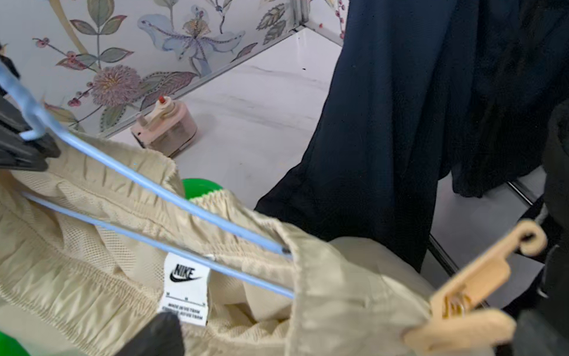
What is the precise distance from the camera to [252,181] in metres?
0.650

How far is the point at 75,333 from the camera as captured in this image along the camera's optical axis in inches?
11.07

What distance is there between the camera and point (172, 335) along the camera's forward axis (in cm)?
10.3

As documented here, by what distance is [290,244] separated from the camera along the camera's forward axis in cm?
19.5

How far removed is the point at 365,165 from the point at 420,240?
0.158 m

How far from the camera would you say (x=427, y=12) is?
25.0 centimetres

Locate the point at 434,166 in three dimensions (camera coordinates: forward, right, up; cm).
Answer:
(39.3, 15.7, 1.2)

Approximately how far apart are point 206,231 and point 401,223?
244 mm

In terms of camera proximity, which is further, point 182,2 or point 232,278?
point 182,2

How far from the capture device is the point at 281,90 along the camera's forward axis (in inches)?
30.53

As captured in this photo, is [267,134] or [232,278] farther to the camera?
[267,134]

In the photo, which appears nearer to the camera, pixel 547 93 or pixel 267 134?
pixel 547 93

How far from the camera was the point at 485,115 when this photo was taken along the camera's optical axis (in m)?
0.407

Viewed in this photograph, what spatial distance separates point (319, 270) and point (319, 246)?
1.1 centimetres

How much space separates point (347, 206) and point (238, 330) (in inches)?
7.27

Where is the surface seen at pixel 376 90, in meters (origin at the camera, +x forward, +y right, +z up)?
(0.286, 0.071, 0.062)

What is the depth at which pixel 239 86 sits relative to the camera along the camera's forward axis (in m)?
0.800

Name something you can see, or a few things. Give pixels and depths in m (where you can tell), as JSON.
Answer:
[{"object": "beige shorts", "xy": [89, 280], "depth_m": 0.288}, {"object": "tan clothespin", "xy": [464, 310]}]
